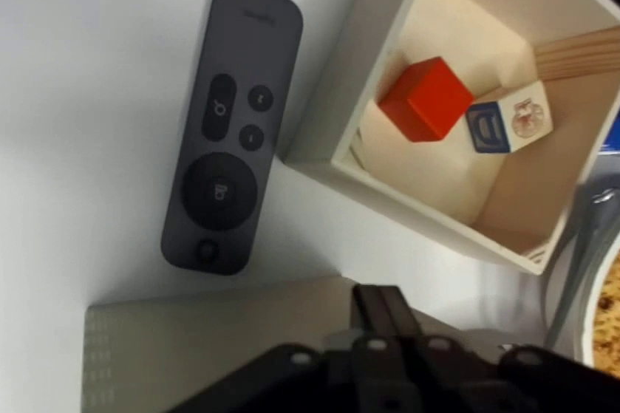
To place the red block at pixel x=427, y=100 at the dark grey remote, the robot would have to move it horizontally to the left in the image.
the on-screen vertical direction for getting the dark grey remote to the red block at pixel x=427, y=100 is down
